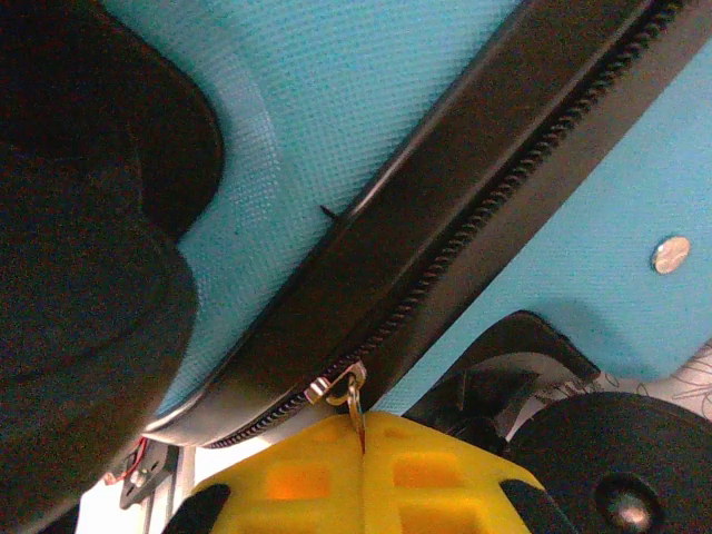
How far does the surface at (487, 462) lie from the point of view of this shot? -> about 0.068 m
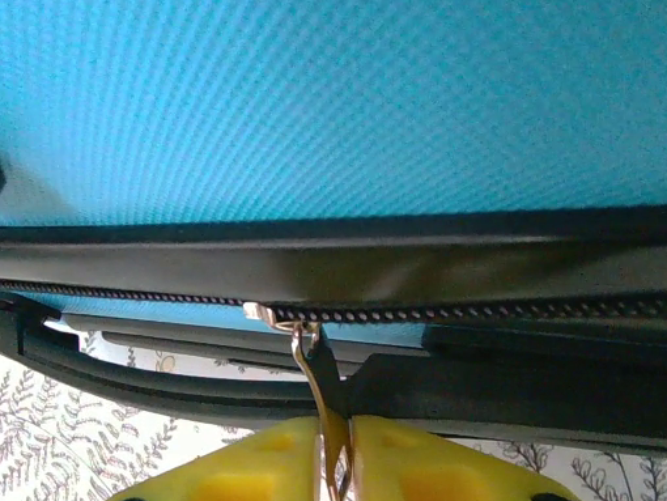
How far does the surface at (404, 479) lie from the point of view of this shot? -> about 0.070 m
